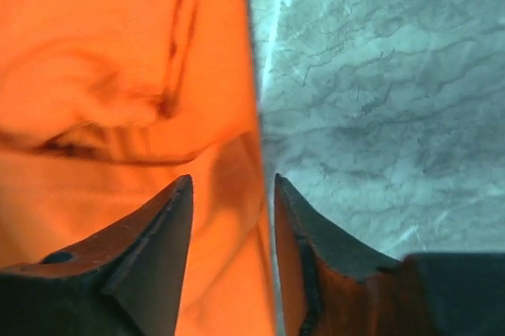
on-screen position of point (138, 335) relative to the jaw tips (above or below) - Below.
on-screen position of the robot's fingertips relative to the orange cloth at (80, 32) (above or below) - Below.
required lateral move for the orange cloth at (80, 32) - Left.
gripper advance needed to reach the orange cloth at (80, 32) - 0.064 meters.
